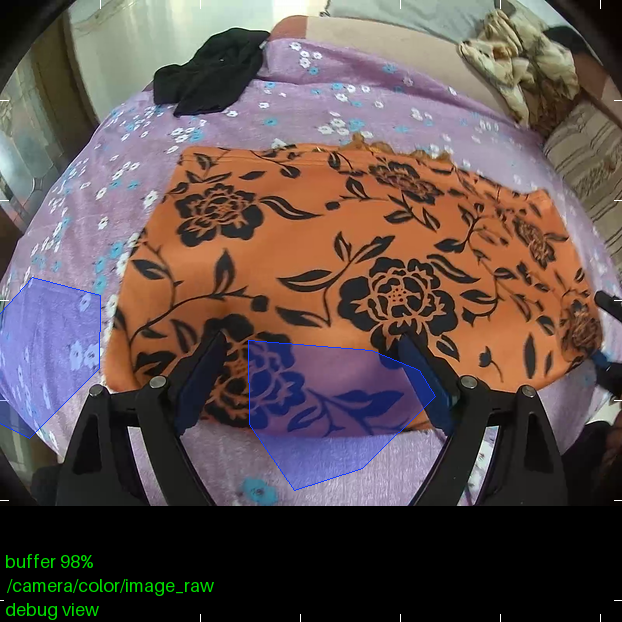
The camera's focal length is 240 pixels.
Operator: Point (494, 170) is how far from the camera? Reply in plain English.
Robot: Its depth is about 287mm.
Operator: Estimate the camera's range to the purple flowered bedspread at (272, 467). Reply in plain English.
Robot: Close to 103mm.
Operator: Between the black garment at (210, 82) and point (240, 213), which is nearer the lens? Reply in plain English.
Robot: Point (240, 213).
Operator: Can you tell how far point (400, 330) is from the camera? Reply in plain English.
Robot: I'd say 122mm.
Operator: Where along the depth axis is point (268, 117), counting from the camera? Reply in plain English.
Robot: I'd estimate 329mm.
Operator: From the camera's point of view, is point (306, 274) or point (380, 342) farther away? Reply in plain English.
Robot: Point (306, 274).
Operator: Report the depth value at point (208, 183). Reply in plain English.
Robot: I'd estimate 196mm.
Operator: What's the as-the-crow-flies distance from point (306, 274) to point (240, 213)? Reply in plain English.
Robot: approx 73mm
